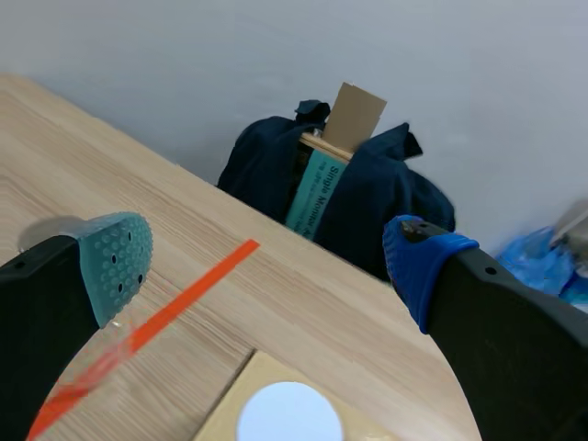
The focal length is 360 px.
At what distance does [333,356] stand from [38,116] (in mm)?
669

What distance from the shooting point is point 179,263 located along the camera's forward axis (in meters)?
0.464

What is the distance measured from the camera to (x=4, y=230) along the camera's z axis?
17.24 inches

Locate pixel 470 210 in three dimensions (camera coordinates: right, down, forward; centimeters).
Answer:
(71.5, -3.2, 149.4)

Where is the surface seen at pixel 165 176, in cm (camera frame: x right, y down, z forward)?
(-22.4, -7.0, 60.0)

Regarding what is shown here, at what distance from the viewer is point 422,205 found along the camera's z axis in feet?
2.017

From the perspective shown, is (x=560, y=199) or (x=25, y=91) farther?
(x=560, y=199)

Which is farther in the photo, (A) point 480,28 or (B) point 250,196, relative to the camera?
(A) point 480,28

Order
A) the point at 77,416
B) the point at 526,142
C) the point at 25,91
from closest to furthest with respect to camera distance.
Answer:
the point at 77,416 < the point at 25,91 < the point at 526,142

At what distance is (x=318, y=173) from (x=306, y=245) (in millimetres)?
129

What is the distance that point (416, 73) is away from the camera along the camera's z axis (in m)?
1.011

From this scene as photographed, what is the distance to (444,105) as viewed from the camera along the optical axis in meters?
1.108

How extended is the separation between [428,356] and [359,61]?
0.770 meters

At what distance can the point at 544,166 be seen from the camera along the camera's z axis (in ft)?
4.714

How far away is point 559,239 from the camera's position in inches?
65.52

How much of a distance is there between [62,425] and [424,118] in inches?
44.26

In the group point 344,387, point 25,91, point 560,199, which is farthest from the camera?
point 560,199

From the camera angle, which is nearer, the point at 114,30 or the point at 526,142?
the point at 114,30

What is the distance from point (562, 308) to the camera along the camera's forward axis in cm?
6.4

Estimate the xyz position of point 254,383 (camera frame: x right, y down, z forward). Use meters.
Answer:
(-0.033, 0.121, 0.261)

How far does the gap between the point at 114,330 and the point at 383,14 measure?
2.948 ft

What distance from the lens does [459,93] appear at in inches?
43.10

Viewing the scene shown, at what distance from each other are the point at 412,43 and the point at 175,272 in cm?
86.1
